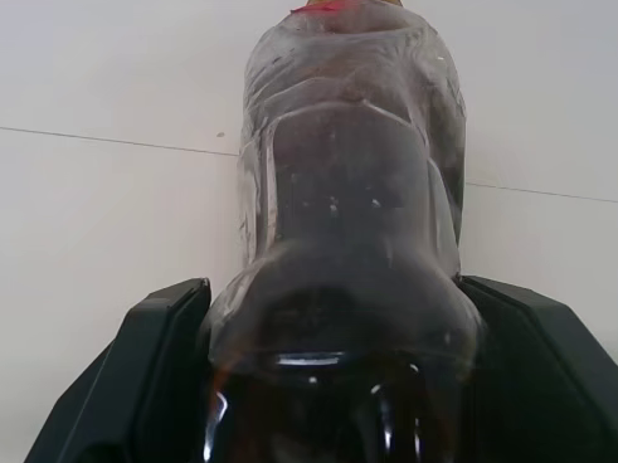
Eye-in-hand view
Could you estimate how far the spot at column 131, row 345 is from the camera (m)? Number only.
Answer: 0.069
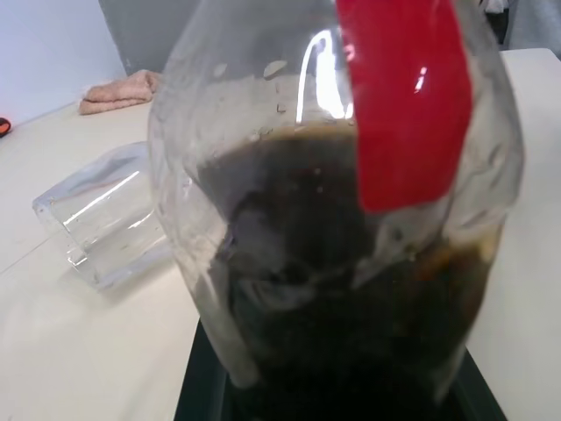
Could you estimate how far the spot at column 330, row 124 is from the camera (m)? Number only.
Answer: 0.141
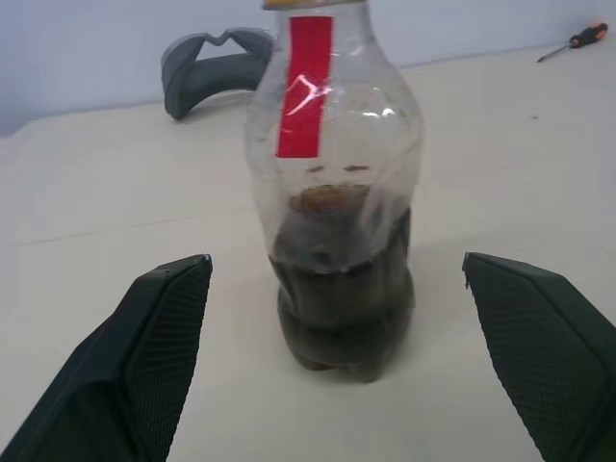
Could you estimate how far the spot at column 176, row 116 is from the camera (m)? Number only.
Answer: 0.487
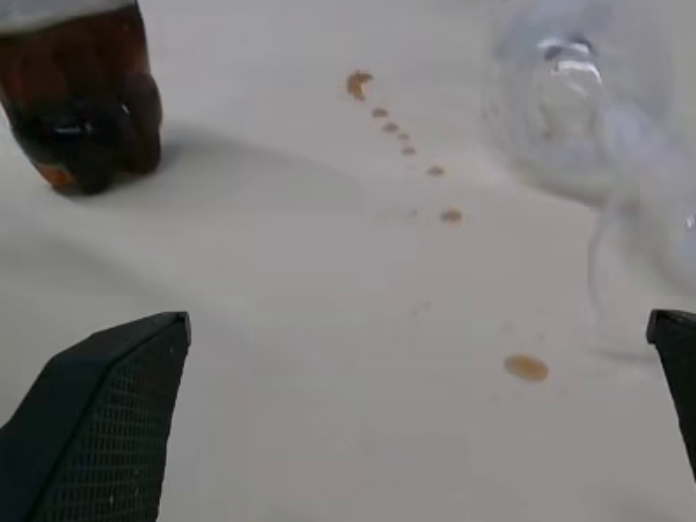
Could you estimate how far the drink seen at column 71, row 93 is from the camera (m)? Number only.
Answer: 0.278
